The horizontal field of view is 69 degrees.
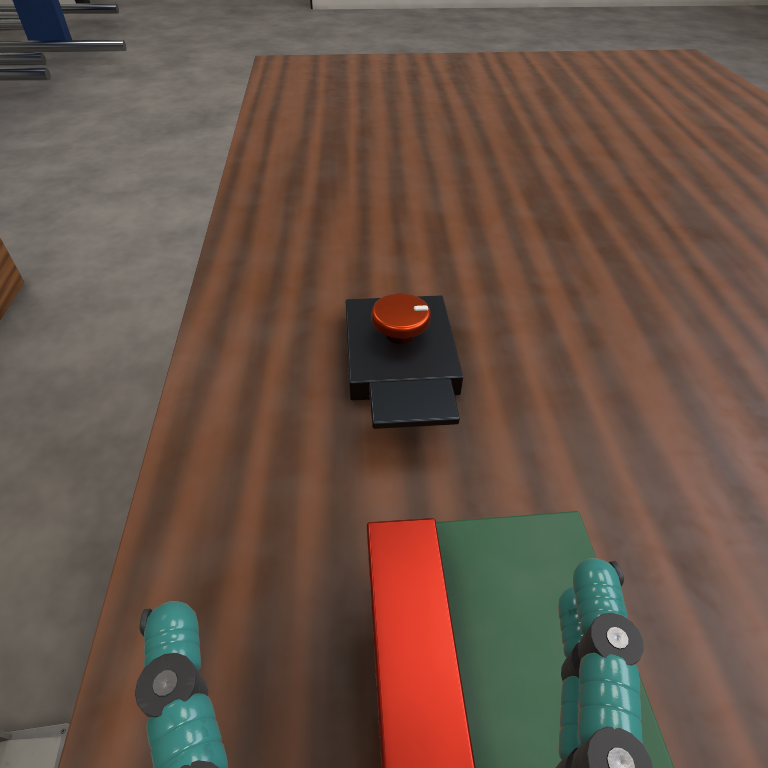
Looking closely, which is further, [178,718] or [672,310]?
[672,310]

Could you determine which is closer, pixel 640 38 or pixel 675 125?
pixel 675 125

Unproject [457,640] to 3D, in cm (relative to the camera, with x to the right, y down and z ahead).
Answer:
(3.9, 13.6, 29.4)

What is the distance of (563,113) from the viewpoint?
3.234ft

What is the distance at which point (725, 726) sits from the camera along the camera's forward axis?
0.32 meters

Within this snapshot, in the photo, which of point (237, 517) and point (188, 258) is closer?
point (237, 517)

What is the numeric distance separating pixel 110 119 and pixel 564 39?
11.572 ft

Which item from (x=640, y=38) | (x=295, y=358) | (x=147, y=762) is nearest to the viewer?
(x=147, y=762)

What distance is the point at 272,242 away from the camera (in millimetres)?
680

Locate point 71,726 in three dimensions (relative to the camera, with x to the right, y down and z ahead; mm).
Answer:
(-179, 196, 318)

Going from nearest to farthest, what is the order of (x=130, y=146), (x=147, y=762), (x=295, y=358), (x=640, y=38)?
1. (x=147, y=762)
2. (x=295, y=358)
3. (x=130, y=146)
4. (x=640, y=38)

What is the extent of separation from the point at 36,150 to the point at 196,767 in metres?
3.56

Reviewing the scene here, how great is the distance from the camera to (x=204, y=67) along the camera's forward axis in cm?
392.1

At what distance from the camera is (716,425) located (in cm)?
48.0

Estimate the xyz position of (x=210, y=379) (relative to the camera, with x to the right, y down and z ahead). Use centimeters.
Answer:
(-16.0, -0.4, 51.4)

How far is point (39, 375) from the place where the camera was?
1.76 meters

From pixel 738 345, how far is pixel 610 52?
1002 millimetres

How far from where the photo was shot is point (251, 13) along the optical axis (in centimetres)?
500.3

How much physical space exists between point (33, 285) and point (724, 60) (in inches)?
189.38

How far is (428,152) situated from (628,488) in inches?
24.83

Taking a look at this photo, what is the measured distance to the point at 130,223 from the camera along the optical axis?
241.7cm

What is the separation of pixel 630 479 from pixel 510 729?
9.37 inches

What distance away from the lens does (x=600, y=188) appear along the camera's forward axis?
78.6 centimetres
